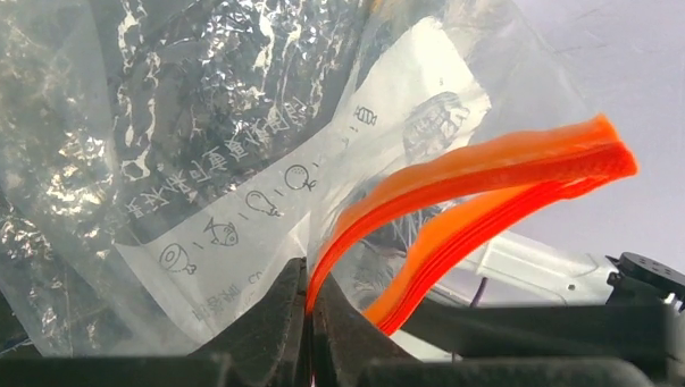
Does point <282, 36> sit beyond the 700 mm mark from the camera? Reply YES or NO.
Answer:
NO
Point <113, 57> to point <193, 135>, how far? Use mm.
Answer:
approx. 67 mm
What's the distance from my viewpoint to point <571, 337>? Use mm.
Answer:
approx. 196 mm
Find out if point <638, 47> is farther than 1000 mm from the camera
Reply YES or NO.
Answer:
NO
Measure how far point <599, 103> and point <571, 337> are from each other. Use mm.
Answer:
approx. 594 mm
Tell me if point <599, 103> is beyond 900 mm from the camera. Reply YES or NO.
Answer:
NO
